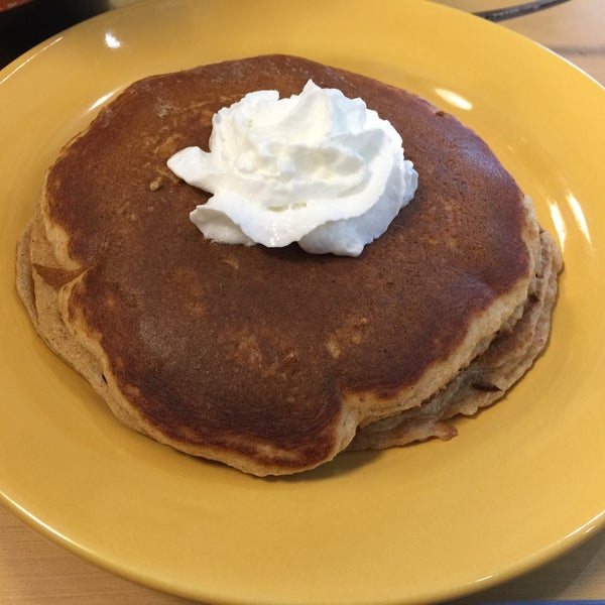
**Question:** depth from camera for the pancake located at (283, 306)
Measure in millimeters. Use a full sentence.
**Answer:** The distance from the camera to the pancake located at (283, 306) is 303 mm.

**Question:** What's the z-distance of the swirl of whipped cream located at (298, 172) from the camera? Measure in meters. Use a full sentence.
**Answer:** In camera coordinates, the swirl of whipped cream located at (298, 172) has a depth of 0.312 m.

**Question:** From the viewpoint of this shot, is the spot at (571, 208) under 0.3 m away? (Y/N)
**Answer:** N

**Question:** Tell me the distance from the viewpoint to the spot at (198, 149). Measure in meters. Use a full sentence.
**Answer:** Measured from the camera, the spot at (198, 149) is 0.330 m away.

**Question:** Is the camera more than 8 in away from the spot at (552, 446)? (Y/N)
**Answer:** Y

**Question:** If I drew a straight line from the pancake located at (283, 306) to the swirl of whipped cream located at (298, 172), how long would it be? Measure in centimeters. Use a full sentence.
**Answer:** The real-world distance between the pancake located at (283, 306) and the swirl of whipped cream located at (298, 172) is approximately 4.4 cm.

